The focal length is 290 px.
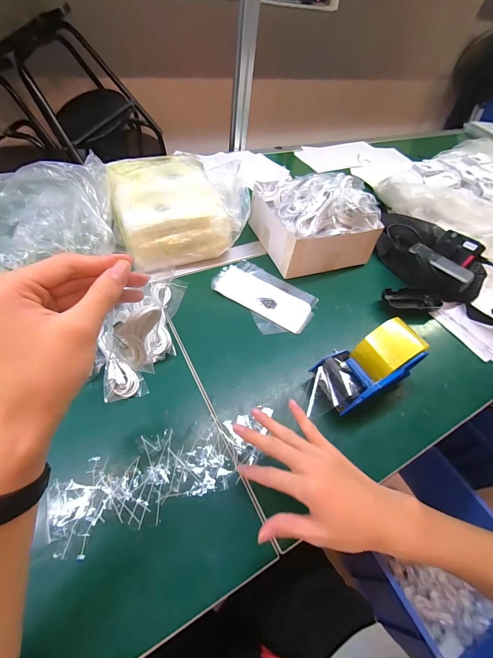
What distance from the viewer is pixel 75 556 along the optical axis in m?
0.288

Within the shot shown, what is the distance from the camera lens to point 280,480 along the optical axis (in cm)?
28.9

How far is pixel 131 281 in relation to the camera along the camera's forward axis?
0.225 meters

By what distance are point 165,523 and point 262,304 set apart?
0.347 m

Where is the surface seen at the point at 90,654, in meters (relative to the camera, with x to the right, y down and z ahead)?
(-0.138, 0.286, 0.253)

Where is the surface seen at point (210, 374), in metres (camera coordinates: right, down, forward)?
(-0.054, 0.068, 0.429)

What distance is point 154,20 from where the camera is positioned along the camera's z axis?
1159 mm

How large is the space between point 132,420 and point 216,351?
0.154 m

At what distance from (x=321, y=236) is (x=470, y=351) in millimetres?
336

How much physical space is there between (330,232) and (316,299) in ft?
0.409

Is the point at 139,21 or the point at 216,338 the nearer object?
the point at 216,338

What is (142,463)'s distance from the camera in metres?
0.348

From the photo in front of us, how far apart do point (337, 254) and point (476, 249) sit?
0.278 meters

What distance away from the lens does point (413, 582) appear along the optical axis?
0.916 meters

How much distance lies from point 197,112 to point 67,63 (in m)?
0.571

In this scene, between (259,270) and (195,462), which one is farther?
(259,270)

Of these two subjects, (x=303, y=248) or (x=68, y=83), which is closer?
(x=303, y=248)

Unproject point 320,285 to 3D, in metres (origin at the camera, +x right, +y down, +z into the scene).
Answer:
(0.149, -0.086, 0.577)

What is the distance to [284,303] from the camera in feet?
1.711

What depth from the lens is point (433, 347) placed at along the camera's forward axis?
50.4 cm

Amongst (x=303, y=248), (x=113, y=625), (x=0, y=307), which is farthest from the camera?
(x=303, y=248)

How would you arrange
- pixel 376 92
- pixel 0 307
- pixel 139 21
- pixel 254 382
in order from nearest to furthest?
pixel 0 307 < pixel 254 382 < pixel 139 21 < pixel 376 92

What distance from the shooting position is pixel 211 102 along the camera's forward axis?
56.42 inches
